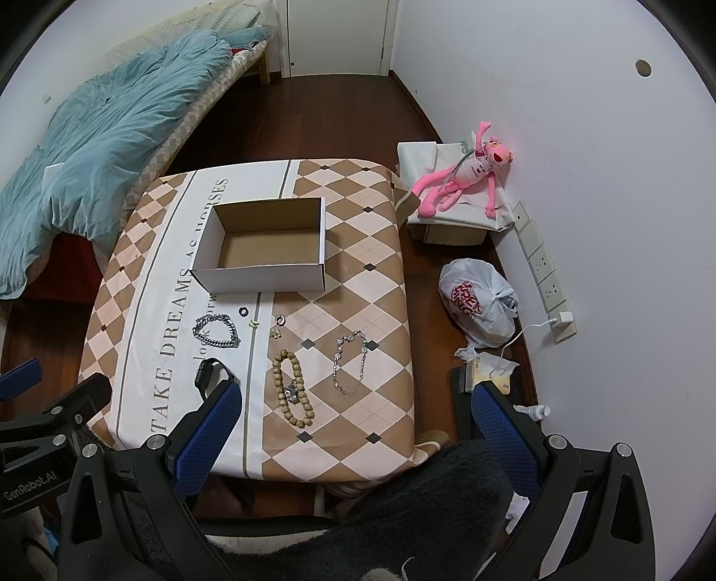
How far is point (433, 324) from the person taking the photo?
0.850 m

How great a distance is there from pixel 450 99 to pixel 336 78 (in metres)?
1.345

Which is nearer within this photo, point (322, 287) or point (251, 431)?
point (251, 431)

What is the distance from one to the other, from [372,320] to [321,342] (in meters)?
0.075

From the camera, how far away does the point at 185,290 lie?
374 millimetres

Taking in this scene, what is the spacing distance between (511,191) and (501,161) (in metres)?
0.111

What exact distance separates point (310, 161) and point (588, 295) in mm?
704

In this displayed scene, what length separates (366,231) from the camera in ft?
1.437

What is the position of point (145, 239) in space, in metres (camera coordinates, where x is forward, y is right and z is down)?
(0.413, -0.409, -0.126)

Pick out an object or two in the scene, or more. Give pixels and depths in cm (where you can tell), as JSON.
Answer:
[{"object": "watch", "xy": [207, 373], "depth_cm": 30.8}, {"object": "bead bracelet", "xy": [293, 388]}]

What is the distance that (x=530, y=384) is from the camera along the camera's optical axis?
0.707 meters

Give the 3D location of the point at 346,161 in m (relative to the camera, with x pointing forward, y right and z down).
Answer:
(0.518, -0.019, -0.296)

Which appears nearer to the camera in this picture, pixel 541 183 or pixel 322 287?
pixel 322 287

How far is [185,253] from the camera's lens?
0.404m

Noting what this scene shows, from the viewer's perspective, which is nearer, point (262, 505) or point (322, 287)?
point (322, 287)

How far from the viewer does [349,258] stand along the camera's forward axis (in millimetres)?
414

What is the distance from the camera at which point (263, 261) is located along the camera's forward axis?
402 mm

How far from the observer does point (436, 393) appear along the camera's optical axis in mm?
758
